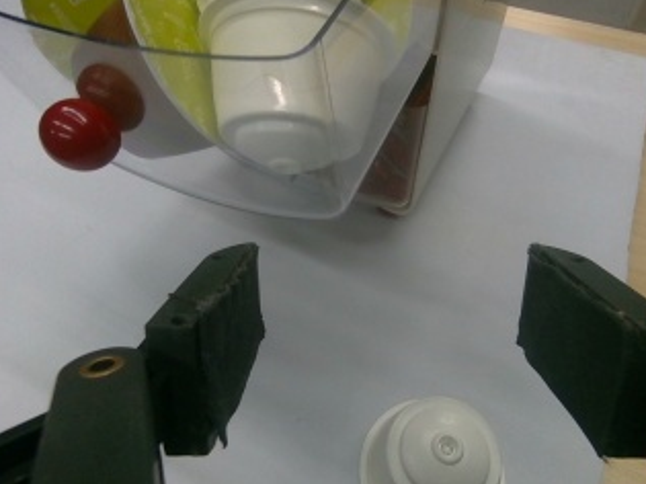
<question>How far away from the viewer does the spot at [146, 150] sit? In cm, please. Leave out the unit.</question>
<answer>12.8</answer>
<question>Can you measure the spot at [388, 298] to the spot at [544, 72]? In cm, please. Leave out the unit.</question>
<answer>24.1</answer>
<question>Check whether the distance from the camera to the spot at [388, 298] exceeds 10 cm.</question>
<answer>yes</answer>
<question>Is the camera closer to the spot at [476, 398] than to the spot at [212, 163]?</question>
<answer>no</answer>
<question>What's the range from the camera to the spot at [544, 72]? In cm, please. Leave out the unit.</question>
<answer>33.2</answer>
